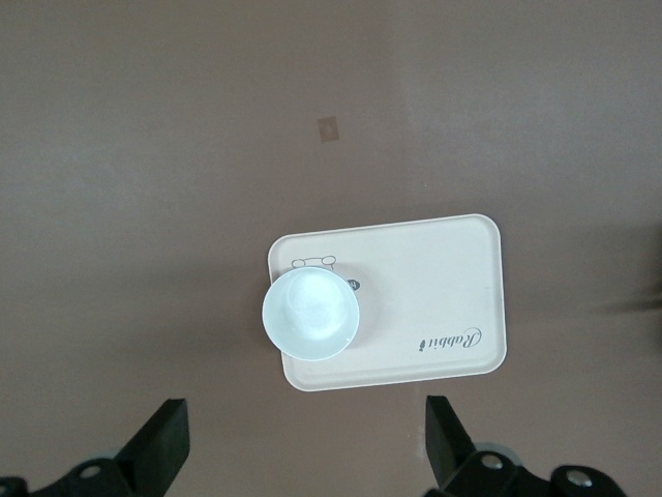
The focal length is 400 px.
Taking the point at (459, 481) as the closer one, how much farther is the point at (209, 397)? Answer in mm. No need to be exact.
470 mm.

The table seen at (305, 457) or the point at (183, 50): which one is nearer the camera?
The point at (183, 50).

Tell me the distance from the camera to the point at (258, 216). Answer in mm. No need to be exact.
529 mm.

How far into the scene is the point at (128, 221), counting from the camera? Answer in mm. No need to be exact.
534 mm.

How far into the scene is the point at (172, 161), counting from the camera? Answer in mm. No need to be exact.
521 mm.

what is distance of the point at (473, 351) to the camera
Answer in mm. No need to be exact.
547 mm.

